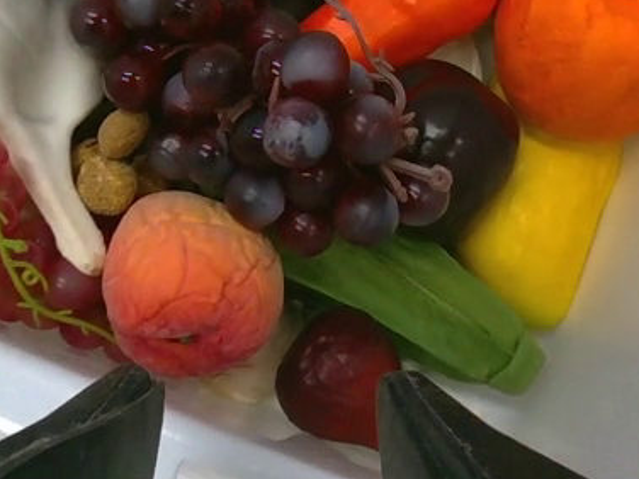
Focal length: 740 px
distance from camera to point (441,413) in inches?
4.4 in

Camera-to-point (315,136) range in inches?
8.3 in

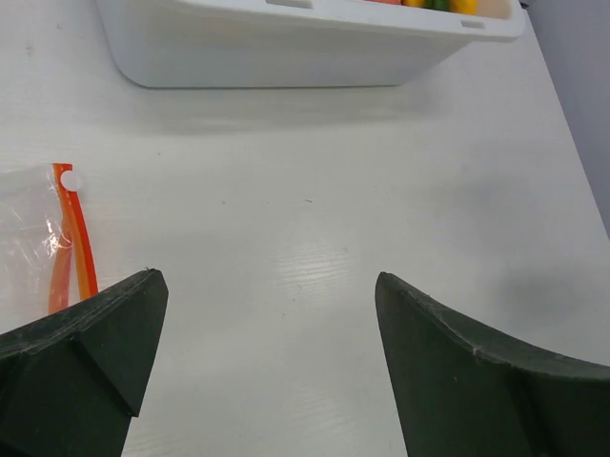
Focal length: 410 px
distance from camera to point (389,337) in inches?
5.1 in

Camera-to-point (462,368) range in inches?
3.0 in

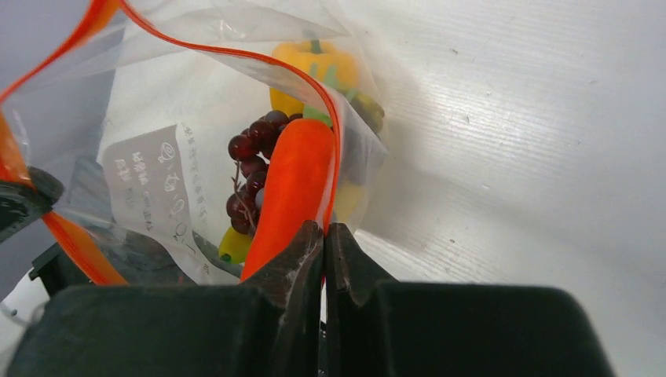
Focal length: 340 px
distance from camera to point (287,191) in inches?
7.4 in

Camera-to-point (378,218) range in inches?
13.3 in

